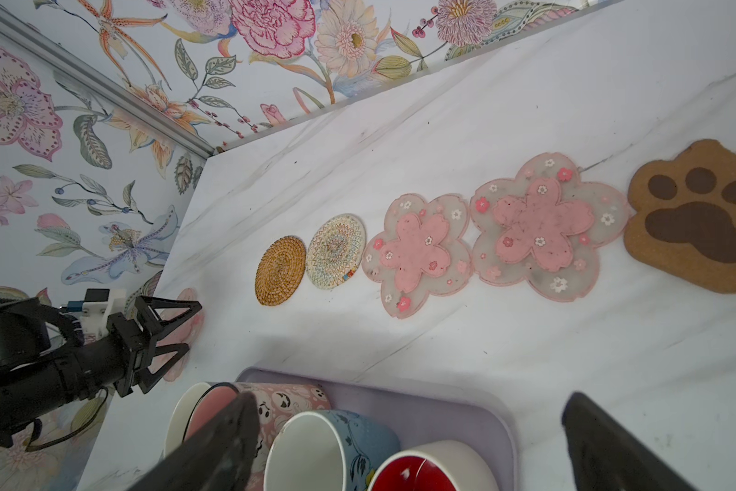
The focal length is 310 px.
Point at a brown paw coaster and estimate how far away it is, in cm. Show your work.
Location: (722, 211)
Opposite edges: (709, 289), (734, 153)
Size in pixels = sqrt((734 - 709)^2 + (289 - 153)^2) = 138 px
True size: about 11.4 cm
Depth = focal length * true size / size in pixels = 310 * 11.4 / 138 = 25.6 cm
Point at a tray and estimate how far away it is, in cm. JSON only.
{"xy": [423, 419], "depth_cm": 30.2}
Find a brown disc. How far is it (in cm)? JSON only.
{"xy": [282, 266], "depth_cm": 49.4}
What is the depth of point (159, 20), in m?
0.53
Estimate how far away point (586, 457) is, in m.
0.09
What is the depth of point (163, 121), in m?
0.74
